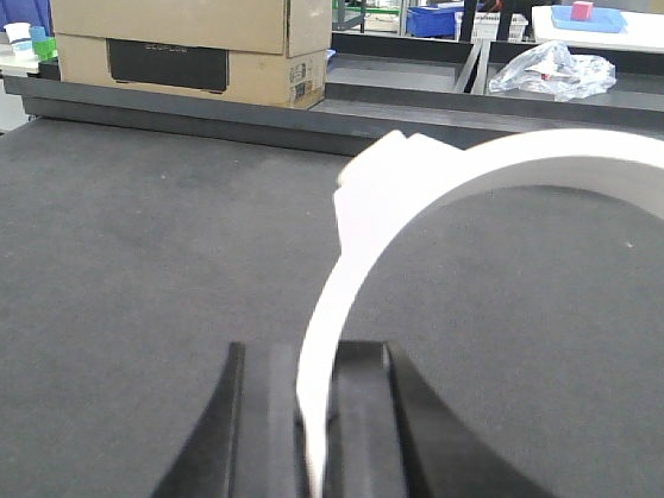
please estimate depth for the spot at pixel [599, 94]
Report lengths in cm. A rough figure will do. -> Approx. 160 centimeters
please estimate depth for the spot at pixel [581, 453]
Report lengths in cm. A rough figure will do. -> Approx. 52 centimeters
please estimate depth for the spot at pixel [524, 405]
Report lengths in cm. A rough figure will do. -> Approx. 56 centimeters
please estimate depth for the spot at pixel [280, 62]
Report lengths in cm. A rough figure will do. -> Approx. 100 centimeters
please estimate depth for the spot at pixel [405, 433]
Report lengths in cm. A rough figure will do. -> Approx. 9 centimeters
please estimate depth for the spot at pixel [515, 176]
Report lengths in cm. A rough figure will do. -> Approx. 13 centimeters
I'd like the distance from the camera to the spot at pixel [279, 113]. Report lengths in cm. A rough figure will do. -> Approx. 101 centimeters
